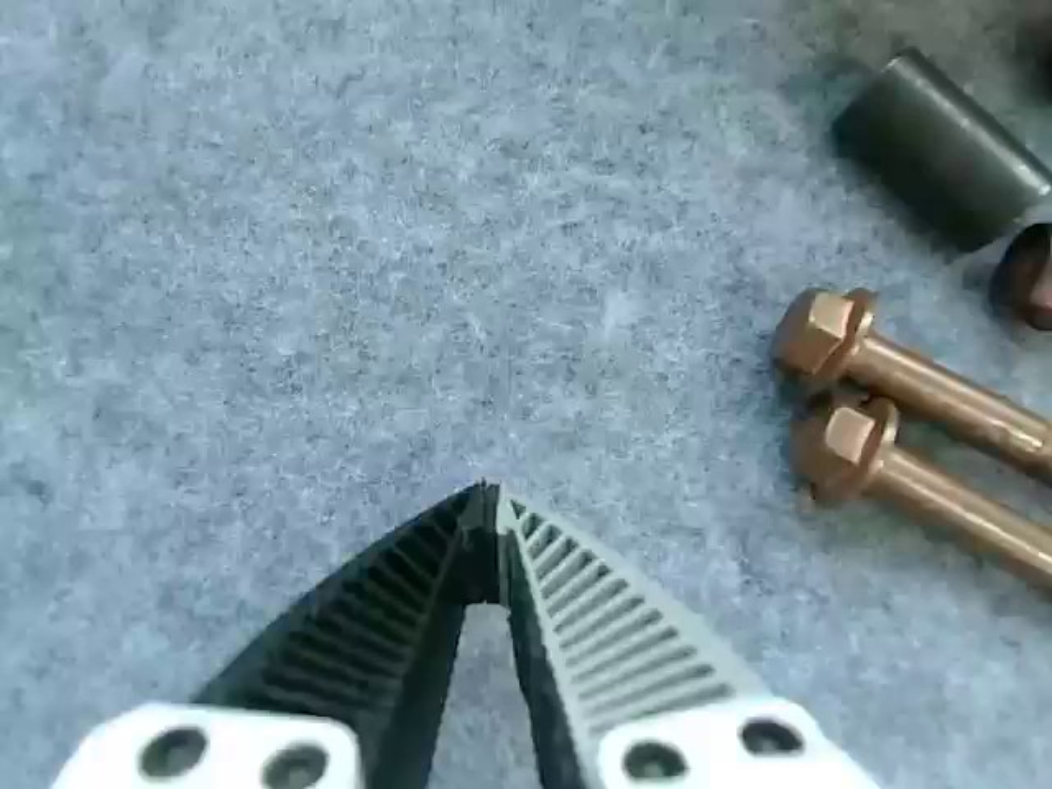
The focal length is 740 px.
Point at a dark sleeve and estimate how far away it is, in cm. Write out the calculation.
Position in the image: (945, 148)
Edges: (861, 87), (1017, 226)
Apparent span = √((1017 − 861)² + (226 − 87)²) = 209 px
Real span ≈ 3.4 cm
Distance = focal length × real span ÷ apparent span = 740 × 3.4 ÷ 209 = 12.0 cm
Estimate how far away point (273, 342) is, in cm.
14.0
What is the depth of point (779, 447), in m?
0.134
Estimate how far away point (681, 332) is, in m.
0.137
